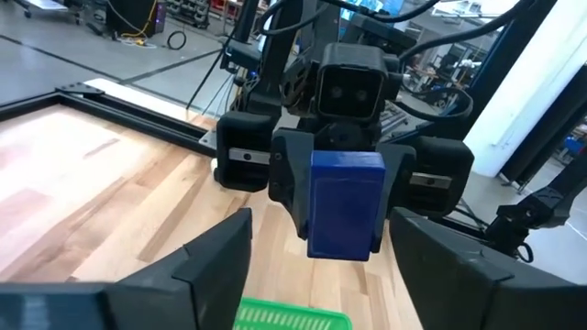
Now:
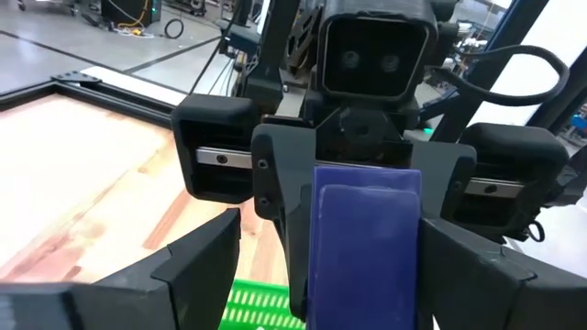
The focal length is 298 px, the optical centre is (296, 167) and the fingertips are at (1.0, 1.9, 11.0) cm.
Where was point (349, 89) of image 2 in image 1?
[336, 112]
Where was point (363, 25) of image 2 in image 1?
[344, 71]
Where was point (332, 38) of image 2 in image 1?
[325, 79]
